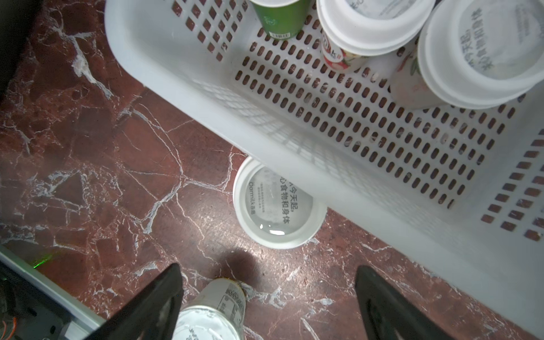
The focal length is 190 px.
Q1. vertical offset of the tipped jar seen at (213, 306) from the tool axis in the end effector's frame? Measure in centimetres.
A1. 9.2 cm down

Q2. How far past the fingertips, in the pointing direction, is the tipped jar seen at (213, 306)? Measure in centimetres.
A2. 3.8 cm

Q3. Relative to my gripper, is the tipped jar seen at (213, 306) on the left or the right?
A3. left

